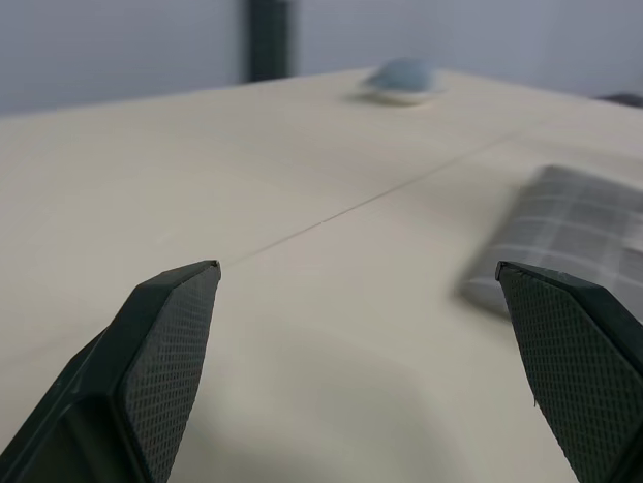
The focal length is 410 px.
* **the point at 502,197 depth (cm):** 34
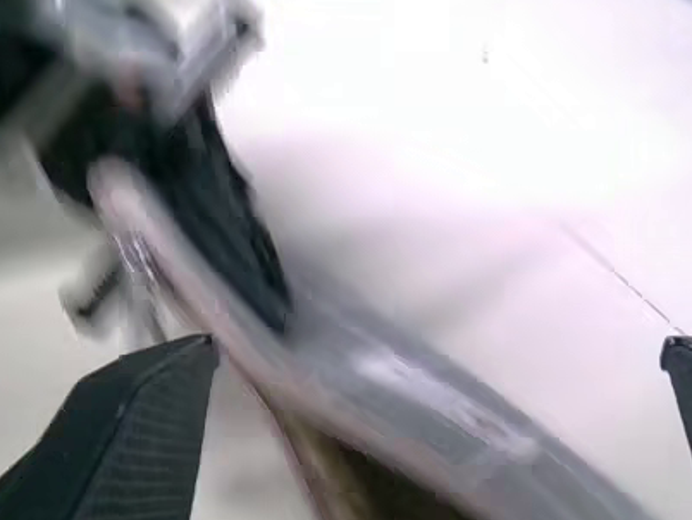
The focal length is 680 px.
* **the point at 501,248 depth (cm):** 33
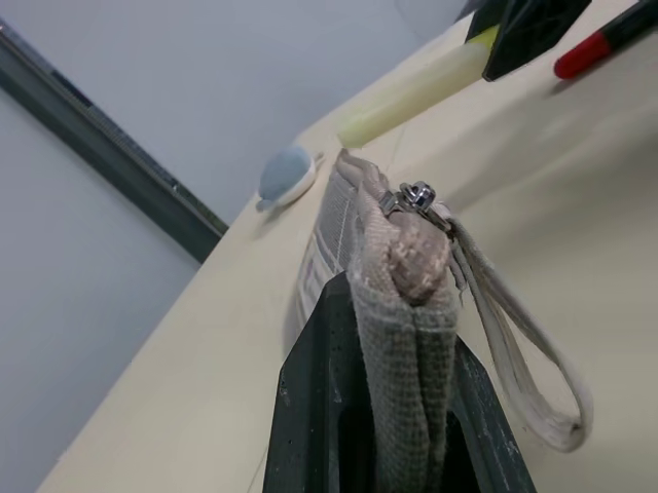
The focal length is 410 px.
* **the point at 400,223 depth (cm):** 7
